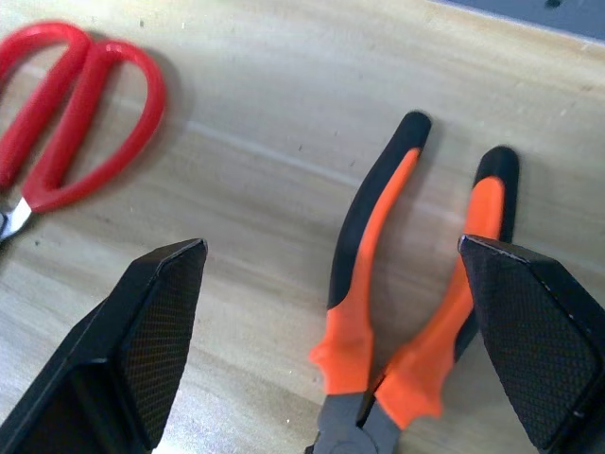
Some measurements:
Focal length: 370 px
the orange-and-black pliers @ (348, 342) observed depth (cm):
12
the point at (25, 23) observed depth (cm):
19
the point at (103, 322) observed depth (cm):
6
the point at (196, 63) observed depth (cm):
17
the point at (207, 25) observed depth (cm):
18
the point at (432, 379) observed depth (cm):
12
